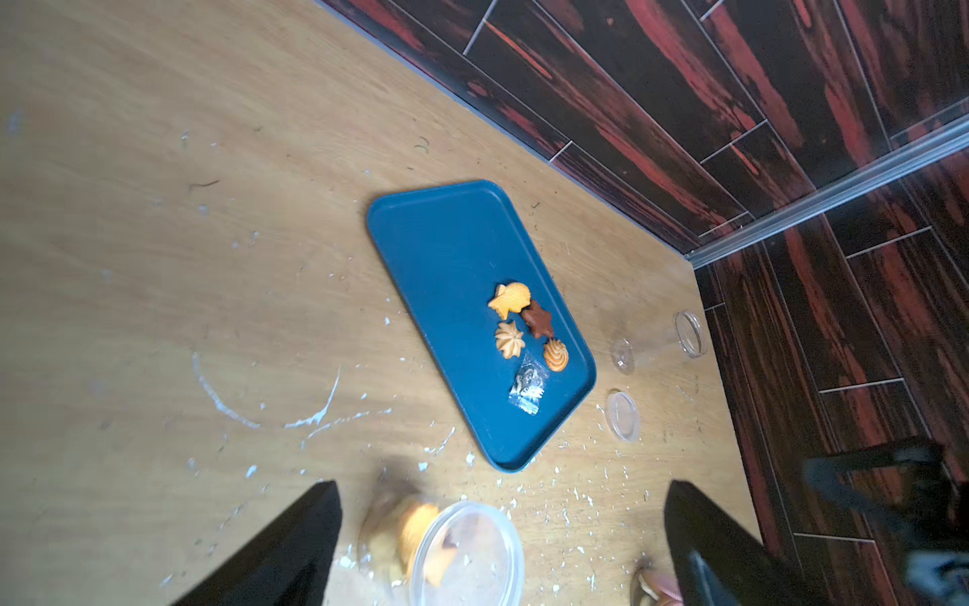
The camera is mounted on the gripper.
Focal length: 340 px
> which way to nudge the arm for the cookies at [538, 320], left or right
right
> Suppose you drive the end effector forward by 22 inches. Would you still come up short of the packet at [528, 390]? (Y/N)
N.
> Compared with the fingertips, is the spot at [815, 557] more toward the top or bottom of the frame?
Bottom.
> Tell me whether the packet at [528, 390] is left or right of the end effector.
right
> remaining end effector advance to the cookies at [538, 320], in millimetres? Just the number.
319
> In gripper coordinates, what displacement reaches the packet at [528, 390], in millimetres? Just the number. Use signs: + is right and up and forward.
(37, -170, 248)
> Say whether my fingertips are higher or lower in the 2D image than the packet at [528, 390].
Lower.
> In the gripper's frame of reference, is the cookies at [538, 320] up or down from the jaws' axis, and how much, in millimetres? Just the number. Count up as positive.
-124
